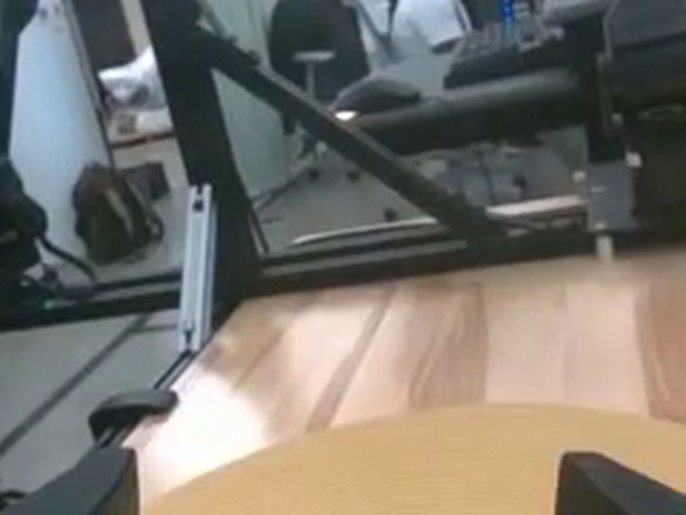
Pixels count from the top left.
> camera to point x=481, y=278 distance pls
74.8cm from the camera.
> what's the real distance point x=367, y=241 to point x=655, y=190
I get 25.3cm.
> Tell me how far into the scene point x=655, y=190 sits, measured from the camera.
That's 73.4cm.
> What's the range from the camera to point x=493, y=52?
The camera is 131.5cm from point x=493, y=52.
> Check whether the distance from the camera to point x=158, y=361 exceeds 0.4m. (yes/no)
yes
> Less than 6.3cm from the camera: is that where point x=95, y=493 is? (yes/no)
no
